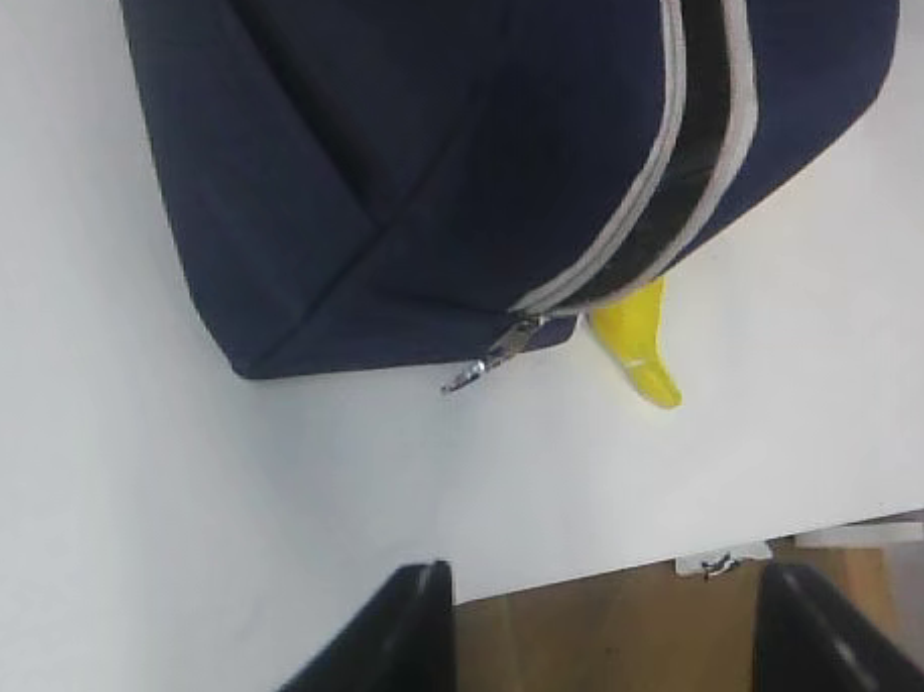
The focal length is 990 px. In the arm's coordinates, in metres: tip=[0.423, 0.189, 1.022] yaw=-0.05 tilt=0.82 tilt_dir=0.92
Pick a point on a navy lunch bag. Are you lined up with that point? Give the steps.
Navy lunch bag: pixel (438, 138)
Where the gripper would land, going straight down: (199, 642)
Error right in the image ~ 0.008 m
Error up in the image ~ 0.110 m
Image right, in the arm's axes = (cos(yaw), sin(yaw)) = (cos(-0.05), sin(-0.05)) = (0.999, -0.050)
Image up, in the arm's axes = (-sin(yaw), cos(yaw)) = (0.050, 0.999)
Move = error right * image right + error up * image up = 0.008 * (0.999, -0.050) + 0.110 * (0.050, 0.999) = (0.013, 0.109) m
Goal = tip + move = (0.423, 0.189) + (0.013, 0.109) = (0.436, 0.298) m
Distance to move = sqrt(0.013**2 + 0.109**2) = 0.110 m
Lined up (within 0.02 m)? 0.110 >= 0.02, so no
